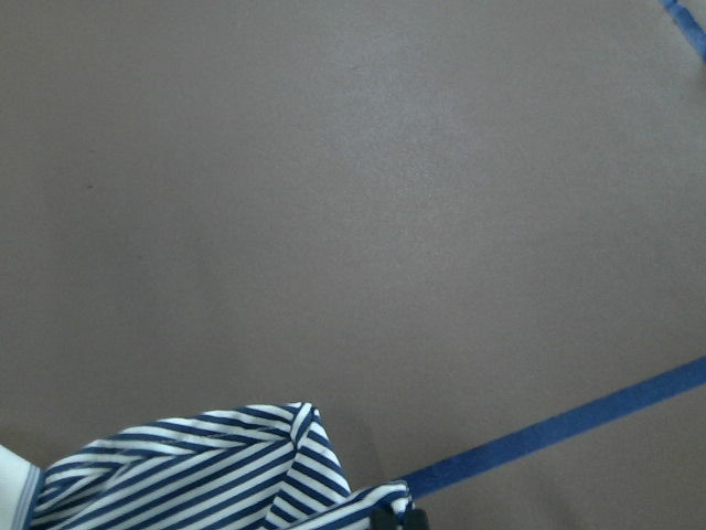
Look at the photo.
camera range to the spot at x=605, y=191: 24.6 cm
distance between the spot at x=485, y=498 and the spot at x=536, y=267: 10.2 cm
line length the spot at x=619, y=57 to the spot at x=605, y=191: 8.1 cm
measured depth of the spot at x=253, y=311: 23.8 cm
